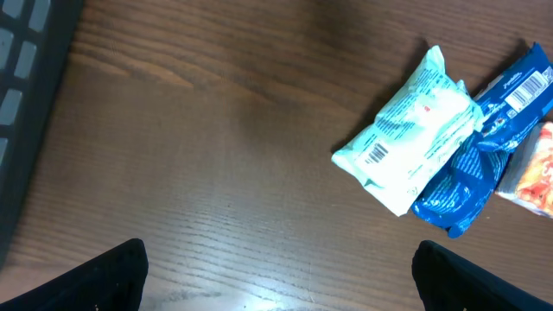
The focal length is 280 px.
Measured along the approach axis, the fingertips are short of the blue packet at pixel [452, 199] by 13.1 centimeters.
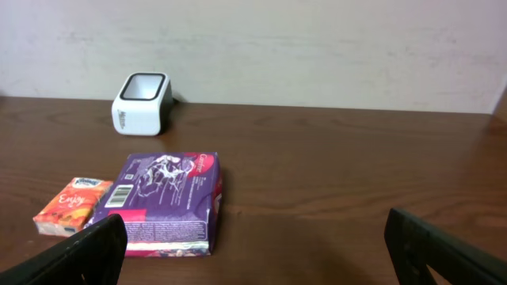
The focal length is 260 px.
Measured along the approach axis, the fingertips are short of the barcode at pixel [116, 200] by 13.8 centimeters.
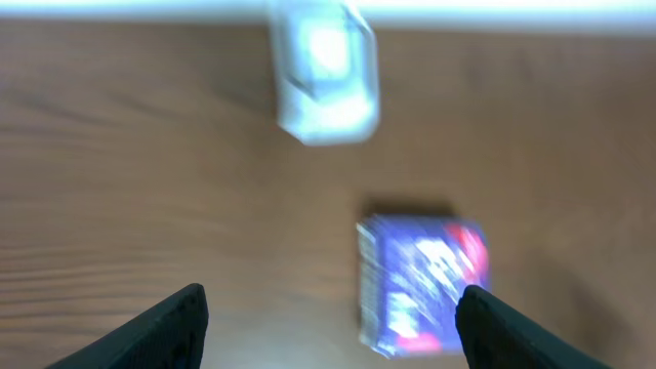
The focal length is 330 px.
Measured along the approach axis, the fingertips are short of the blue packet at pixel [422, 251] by 20.9 centimeters.
